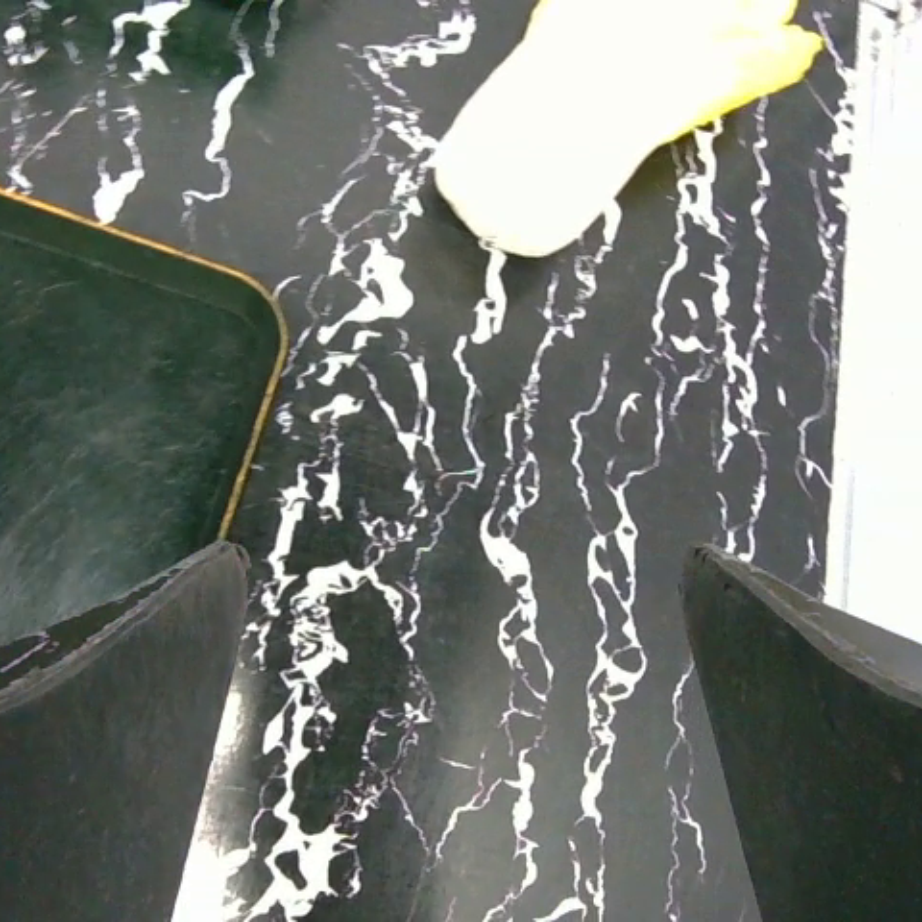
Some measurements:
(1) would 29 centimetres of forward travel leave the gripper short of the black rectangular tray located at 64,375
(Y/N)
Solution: N.
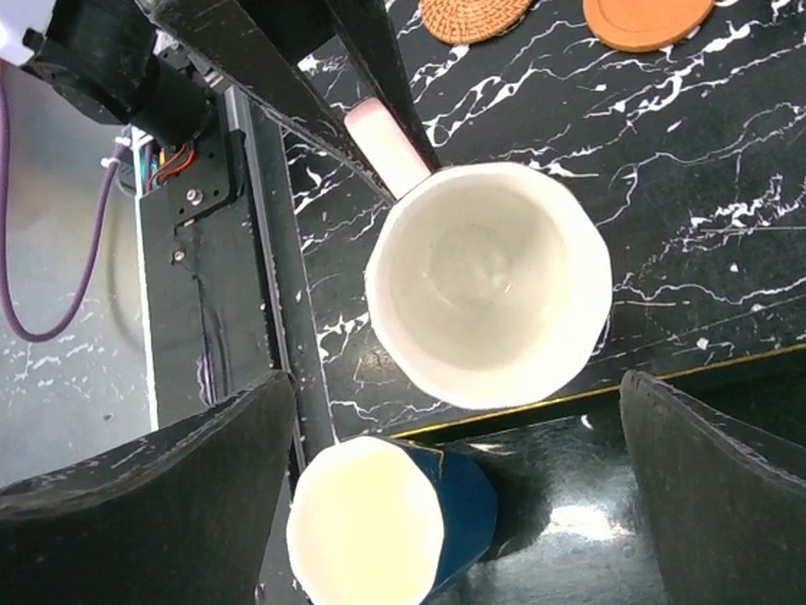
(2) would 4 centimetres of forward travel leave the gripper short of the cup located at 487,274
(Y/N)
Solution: Y.
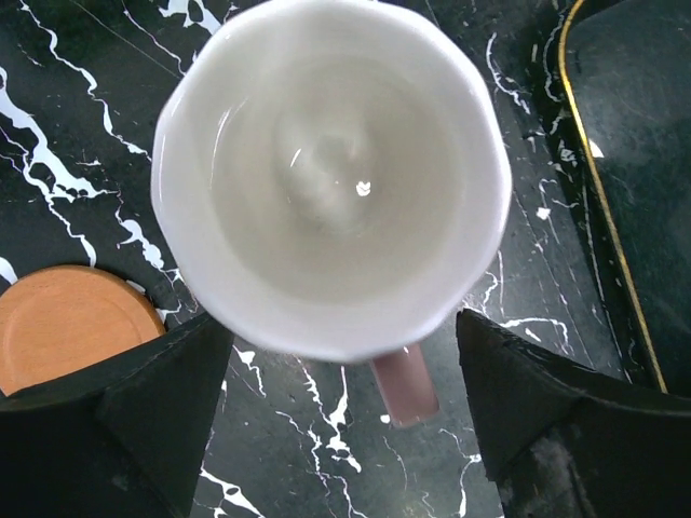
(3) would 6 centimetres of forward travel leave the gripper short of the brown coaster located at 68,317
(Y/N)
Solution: N.
